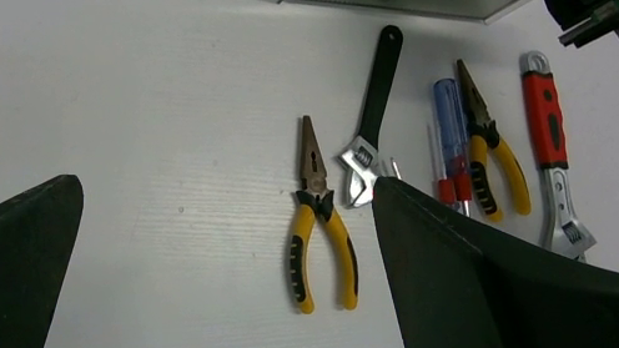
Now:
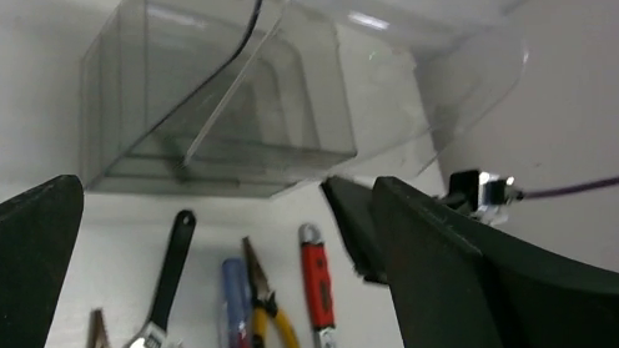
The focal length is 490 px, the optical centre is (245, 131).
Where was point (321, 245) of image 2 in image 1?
[549, 76]
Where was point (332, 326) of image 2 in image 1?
[564, 165]
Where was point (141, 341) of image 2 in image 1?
[351, 153]
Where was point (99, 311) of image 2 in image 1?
[307, 117]
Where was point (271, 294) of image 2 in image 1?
[491, 122]
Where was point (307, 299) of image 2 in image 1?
[533, 133]
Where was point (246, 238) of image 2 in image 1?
[459, 61]
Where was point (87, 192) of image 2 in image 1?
[286, 0]
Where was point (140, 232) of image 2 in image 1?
[343, 44]
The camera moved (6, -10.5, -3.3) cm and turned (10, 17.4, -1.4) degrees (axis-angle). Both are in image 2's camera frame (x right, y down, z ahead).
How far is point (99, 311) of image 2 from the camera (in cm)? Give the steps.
Match in image 1: (307, 117)
Lens distortion: small
Without the rotation = (307, 117) rotated by (-10, -17.4, 1.4) degrees = (156, 204)
Parallax in y = 204 - 311 = -107 px
Pixels from centre = 204 - 131 = 73 px
Depth = (focal length * move down - pixels from centre * move ahead) / parallax = (490 * (-10.5) - 73 * (-3.3)) / (-107) = (-5145 - (-240.9)) / (-107) = -4904.1 / (-107) = 45.8 cm
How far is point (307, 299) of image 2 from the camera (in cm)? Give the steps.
Match in image 1: (533, 133)
Lens distortion: small
Without the rotation = (533, 133) rotated by (-10, -17.4, 1.4) degrees = (360, 219)
Parallax in y = 219 - 299 = -80 px
Pixels from centre = 219 - 131 = 88 px
Depth = (focal length * move down - pixels from centre * move ahead) / parallax = (490 * (-10.5) - 88 * (-3.3)) / (-80) = (-5145 - (-290.4)) / (-80) = -4854.6 / (-80) = 60.7 cm
